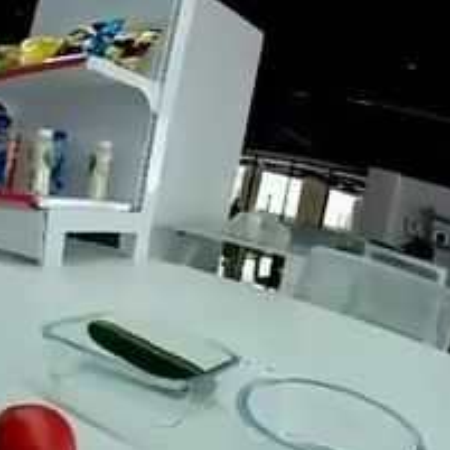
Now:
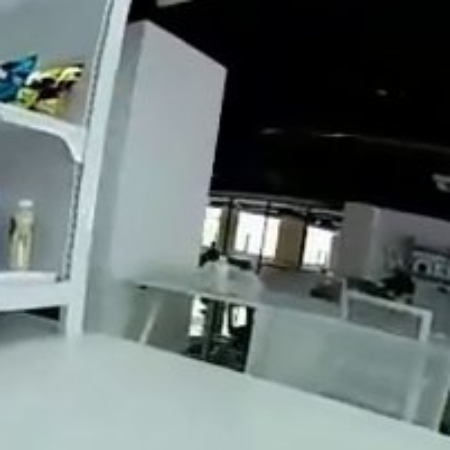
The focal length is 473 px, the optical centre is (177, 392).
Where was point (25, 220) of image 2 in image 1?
[105, 158]
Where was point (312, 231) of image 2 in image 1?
[334, 194]
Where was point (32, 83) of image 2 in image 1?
[117, 42]
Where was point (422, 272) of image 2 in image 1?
[440, 242]
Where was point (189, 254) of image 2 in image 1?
[221, 205]
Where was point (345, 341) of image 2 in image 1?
[373, 282]
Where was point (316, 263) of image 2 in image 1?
[337, 225]
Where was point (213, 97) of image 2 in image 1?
[250, 59]
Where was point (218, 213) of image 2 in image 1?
[243, 171]
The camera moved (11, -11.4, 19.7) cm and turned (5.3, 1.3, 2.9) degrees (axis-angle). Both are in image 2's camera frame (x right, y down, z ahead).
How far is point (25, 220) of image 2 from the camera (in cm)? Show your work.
Match in image 1: (105, 158)
Lens distortion: too large to triangulate
Depth ≈ 107.1 cm
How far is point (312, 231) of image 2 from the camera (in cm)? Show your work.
Match in image 1: (334, 194)
Lens distortion: too large to triangulate
Depth ≈ 649.2 cm
